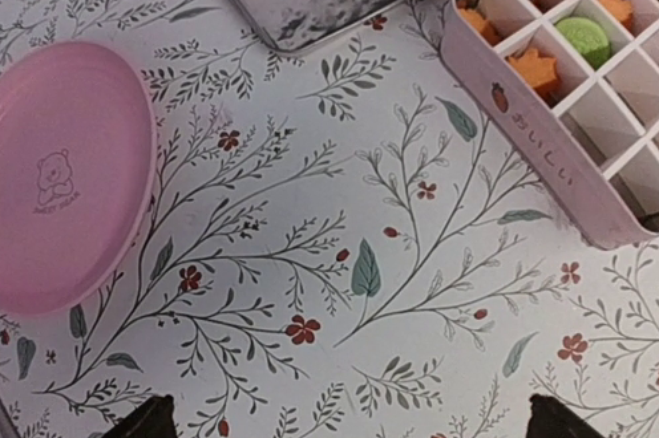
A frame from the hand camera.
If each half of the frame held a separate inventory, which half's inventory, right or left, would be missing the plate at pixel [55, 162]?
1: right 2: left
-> 1
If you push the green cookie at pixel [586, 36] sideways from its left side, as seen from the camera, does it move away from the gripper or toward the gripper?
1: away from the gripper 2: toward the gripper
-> 1
